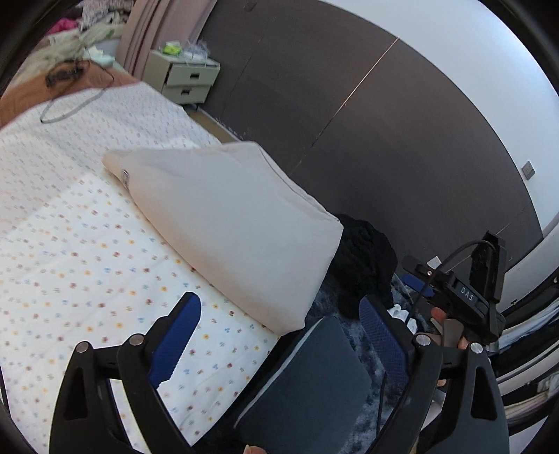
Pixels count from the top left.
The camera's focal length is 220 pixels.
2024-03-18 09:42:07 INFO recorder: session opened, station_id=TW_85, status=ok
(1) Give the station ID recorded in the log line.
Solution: TW_85
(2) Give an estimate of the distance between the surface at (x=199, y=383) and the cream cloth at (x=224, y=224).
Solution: 8.4in
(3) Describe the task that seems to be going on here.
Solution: A gripper seems to be being used to handle or fold a piece of fabric on a bed.
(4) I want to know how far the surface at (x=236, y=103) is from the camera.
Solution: 47.7in, roughly.
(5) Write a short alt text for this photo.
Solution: A pale folded cloth lies on a bed with a small floral print, seen from above between dark gripper fingers.
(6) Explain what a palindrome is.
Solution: A palindrome is a word or phrase that reads the same forwards and backwards, such as "level".
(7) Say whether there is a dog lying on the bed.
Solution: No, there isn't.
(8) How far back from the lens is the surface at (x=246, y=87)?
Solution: It's 44.4in away.
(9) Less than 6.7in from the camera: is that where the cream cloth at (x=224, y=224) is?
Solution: Nope
